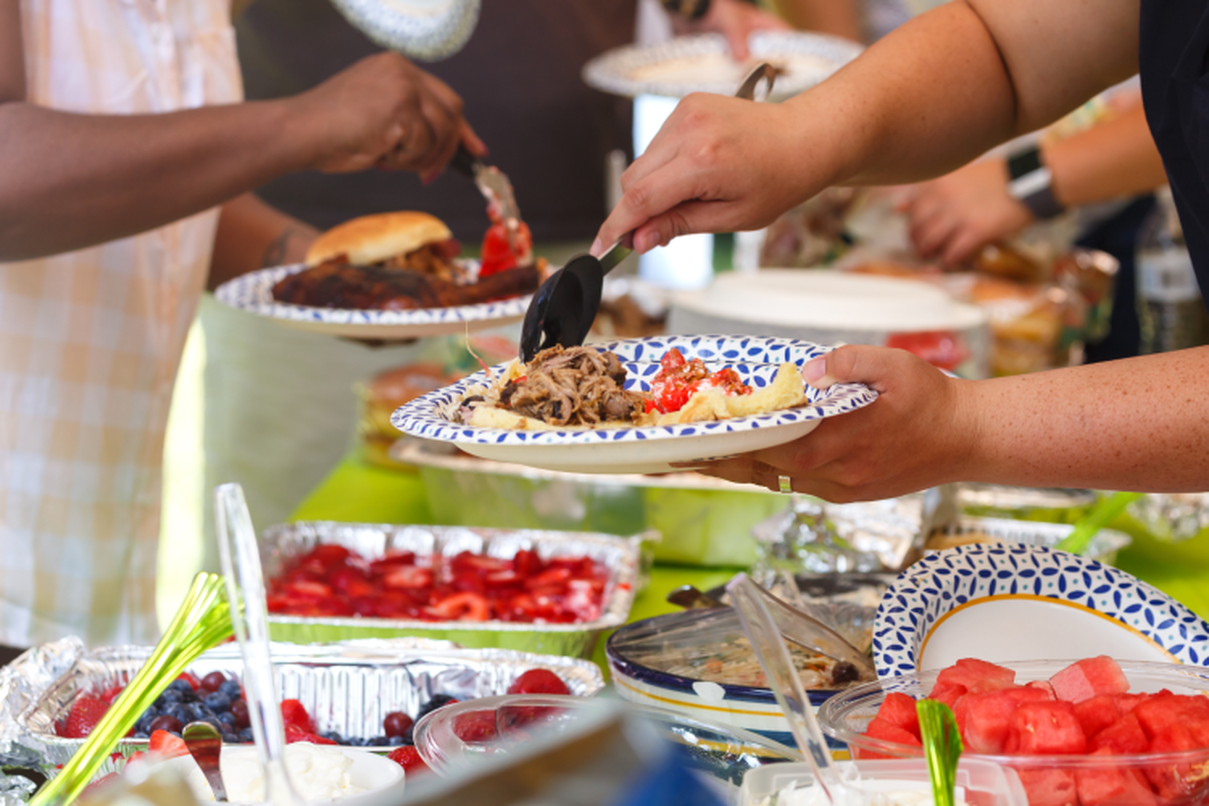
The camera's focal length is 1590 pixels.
Held next to each other, which is bigger, the white paper plate at 647,437 or the clear plastic bowl at 556,714?
Answer:
The white paper plate
Work out how long the aluminum foil pan at 318,682 is. Use centimetres.
Answer:
Around 34.2 cm
Which is nearer in depth, the black plastic serving spoon at 585,276 or the clear plastic bowl at 556,714?
Answer:
The clear plastic bowl
